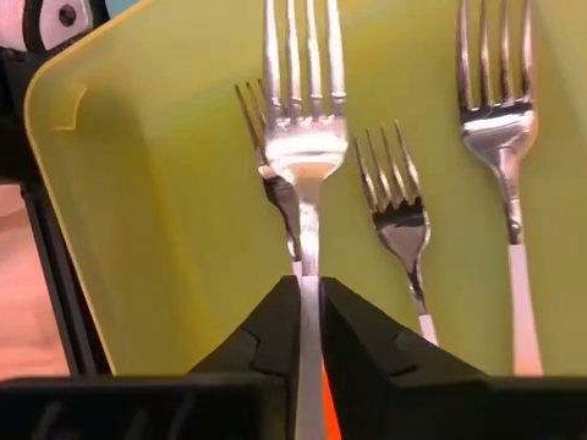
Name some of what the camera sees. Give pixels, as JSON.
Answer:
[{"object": "held fork", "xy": [305, 136]}]

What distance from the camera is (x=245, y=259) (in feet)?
0.616

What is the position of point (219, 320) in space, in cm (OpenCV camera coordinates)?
(-3.7, 5.0, 19.6)

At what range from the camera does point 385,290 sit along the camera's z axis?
172 mm

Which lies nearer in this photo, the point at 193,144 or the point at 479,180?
the point at 479,180

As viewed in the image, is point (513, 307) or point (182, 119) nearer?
point (513, 307)

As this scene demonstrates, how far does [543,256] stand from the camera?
156mm

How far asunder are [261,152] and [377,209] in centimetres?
5.7

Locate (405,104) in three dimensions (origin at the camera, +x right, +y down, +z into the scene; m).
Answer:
(0.044, -0.046, 0.161)

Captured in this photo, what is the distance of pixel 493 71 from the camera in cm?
15.1

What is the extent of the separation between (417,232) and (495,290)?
3.8 centimetres

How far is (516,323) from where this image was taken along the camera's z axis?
0.159m

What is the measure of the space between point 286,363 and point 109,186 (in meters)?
0.142

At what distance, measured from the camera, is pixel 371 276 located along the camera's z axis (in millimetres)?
173

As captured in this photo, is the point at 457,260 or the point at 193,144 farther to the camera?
the point at 193,144

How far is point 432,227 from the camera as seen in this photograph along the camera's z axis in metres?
0.164

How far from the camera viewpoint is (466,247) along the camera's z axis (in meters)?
0.162
